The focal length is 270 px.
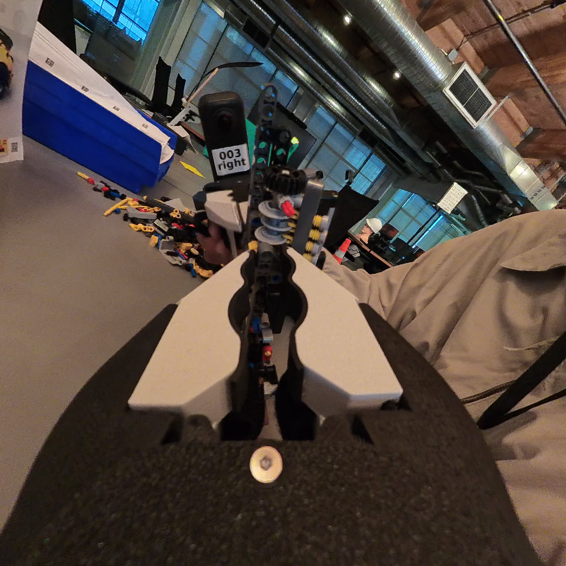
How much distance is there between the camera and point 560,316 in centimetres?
31.3

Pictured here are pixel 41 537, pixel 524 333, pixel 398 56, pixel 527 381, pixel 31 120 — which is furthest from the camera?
pixel 398 56

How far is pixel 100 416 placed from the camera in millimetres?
60

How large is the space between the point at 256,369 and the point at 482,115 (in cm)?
451.3

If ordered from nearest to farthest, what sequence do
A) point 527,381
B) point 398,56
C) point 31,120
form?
point 527,381 → point 31,120 → point 398,56

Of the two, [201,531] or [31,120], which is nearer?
[201,531]

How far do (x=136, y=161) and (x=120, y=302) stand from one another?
30.0 cm

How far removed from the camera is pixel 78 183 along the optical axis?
37.9 cm

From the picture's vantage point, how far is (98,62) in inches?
182.83

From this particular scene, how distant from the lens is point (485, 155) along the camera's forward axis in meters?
3.884

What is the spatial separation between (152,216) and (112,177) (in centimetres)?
13.2

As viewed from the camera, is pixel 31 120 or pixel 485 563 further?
pixel 31 120

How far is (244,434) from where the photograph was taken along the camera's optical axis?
200mm

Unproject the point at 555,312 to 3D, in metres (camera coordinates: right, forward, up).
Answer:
(0.304, 0.317, -0.033)

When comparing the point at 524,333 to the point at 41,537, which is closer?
the point at 41,537

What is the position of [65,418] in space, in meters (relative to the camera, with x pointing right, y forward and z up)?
(-0.049, 0.059, -0.030)

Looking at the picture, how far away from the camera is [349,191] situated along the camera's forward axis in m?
1.528

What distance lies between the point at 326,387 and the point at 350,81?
19.649 ft

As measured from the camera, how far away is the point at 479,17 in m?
3.039

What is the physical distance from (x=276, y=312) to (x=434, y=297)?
0.377 meters

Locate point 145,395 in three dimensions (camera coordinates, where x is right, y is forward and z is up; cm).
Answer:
(-3.3, 6.5, -2.7)

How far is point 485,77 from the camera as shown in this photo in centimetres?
366.5

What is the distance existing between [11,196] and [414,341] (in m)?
0.551
